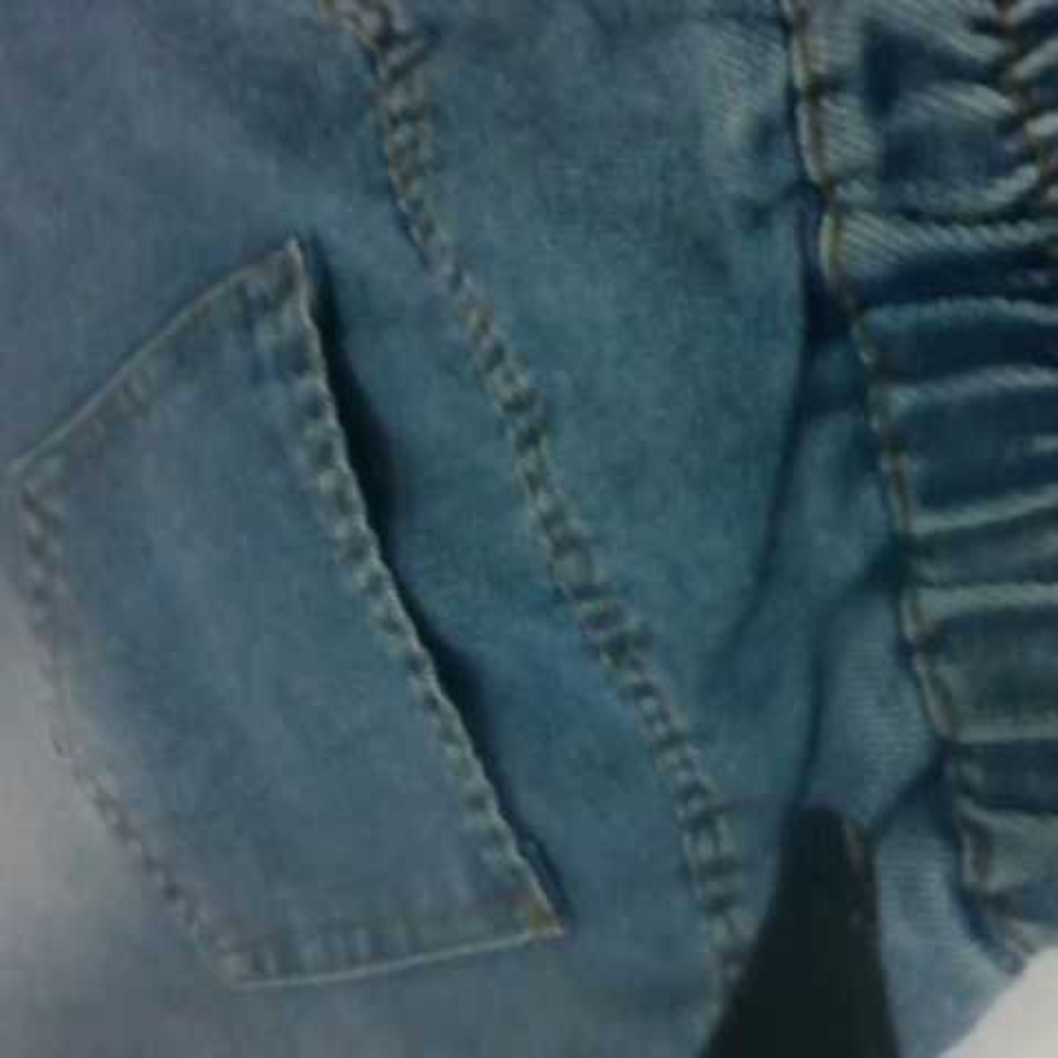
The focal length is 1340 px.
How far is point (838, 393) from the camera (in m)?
0.142
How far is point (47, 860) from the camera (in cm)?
31.3
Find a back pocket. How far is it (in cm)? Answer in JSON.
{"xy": [256, 726], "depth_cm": 24.7}
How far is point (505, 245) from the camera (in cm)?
16.5
